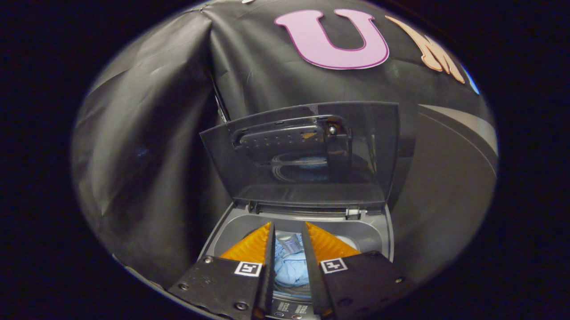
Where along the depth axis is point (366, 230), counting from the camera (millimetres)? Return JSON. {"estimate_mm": 219}
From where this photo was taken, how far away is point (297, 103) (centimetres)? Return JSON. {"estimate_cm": 37.5}
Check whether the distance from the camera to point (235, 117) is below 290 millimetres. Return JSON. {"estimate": false}
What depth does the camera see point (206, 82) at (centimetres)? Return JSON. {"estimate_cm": 33.7}
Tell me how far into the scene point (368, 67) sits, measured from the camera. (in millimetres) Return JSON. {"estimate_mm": 244}
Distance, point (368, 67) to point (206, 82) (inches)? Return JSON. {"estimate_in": 18.6}
